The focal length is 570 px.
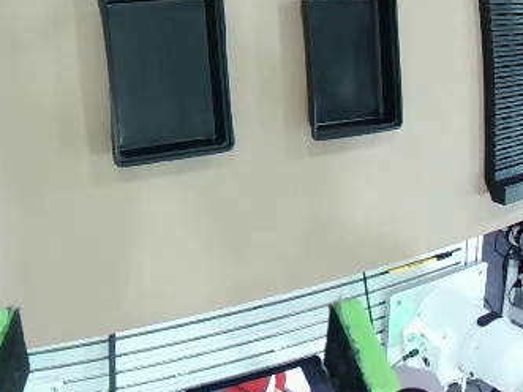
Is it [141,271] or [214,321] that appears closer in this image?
[141,271]

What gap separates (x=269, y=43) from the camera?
2.183ft

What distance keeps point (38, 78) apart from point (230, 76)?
0.22m

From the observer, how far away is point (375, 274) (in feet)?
3.24

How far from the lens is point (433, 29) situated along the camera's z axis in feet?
2.50

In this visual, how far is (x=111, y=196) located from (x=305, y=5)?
31.9cm

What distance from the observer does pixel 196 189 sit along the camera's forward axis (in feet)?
2.20

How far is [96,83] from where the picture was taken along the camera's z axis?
0.59 metres

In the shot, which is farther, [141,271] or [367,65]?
[367,65]

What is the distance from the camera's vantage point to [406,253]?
32.88 inches

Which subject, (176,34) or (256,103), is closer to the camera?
(176,34)

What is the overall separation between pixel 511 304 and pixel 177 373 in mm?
1900

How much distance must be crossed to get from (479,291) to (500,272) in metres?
1.30

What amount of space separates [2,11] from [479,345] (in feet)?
2.87

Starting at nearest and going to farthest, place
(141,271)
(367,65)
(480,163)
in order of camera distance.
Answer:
(141,271) < (367,65) < (480,163)

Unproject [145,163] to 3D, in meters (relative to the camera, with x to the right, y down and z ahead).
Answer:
(-0.124, -0.034, 0.607)

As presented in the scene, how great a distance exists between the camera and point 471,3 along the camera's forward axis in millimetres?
786

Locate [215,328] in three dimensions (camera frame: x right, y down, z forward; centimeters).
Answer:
(-6.9, 20.9, 88.6)

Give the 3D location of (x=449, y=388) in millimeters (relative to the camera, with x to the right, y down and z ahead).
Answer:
(372, 374, 1032)

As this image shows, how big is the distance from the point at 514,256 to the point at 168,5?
2.06 metres

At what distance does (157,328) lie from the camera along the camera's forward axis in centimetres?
84.4

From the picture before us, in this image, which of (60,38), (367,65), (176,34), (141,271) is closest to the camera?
(60,38)

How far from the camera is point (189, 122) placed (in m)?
0.65
